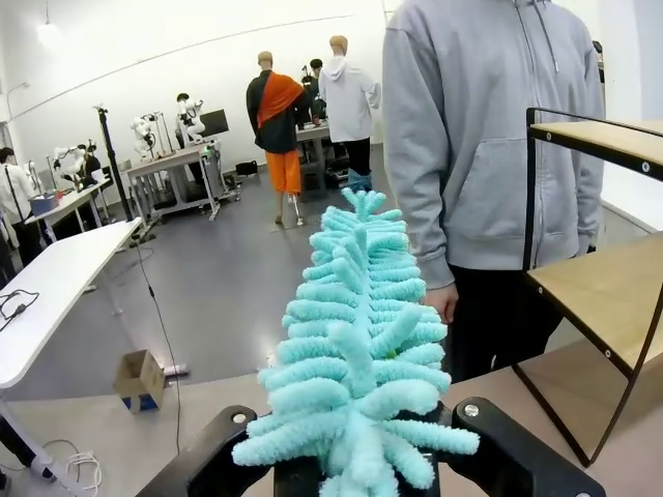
Q: distance between the spot at pixel (511, 108) and the spot at pixel (304, 233), in m? Leave out the unit.
Answer:
3.05
Who is nearer to the camera, the spot at pixel (600, 46) or the spot at pixel (77, 110)?
Answer:
spot at pixel (600, 46)
Which is the more faraway one, the spot at pixel (211, 232) or the spot at pixel (101, 157)?
Answer:
spot at pixel (101, 157)
Need the farther of the spot at pixel (543, 138) and the spot at pixel (304, 233) from the camera.
Answer:
spot at pixel (304, 233)
camera to the spot at pixel (511, 108) distance pls
Report lengths in m. Leave out the unit.
Answer:
0.55
